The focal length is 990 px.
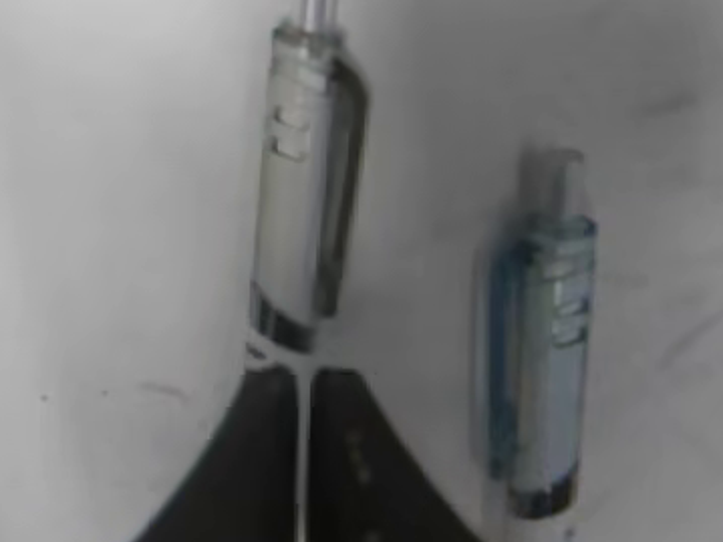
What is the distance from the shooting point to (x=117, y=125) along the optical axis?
0.160 m

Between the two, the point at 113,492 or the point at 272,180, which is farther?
the point at 113,492

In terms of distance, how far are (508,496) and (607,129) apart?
0.216ft

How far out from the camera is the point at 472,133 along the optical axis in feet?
0.534

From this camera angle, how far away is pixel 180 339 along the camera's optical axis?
0.176 meters

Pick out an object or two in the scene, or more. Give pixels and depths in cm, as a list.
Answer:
- translucent blue-grey clip (504,359): 17.1 cm

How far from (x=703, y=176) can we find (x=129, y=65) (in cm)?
9.5

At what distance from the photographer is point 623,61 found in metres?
0.159

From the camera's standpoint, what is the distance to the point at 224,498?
89 millimetres

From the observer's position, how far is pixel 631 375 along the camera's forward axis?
18.2 cm

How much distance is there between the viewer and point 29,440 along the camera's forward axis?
0.184 metres

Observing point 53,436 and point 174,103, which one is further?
point 53,436

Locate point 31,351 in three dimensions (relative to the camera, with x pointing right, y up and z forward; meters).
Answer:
(-0.059, -0.015, 0.177)

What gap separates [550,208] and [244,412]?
0.079 m

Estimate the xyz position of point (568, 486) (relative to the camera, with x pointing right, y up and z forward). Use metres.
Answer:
(0.036, -0.038, 0.184)

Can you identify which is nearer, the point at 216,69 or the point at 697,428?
the point at 216,69

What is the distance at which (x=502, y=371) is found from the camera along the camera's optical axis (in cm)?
17.2

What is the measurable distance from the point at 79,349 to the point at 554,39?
3.85 inches
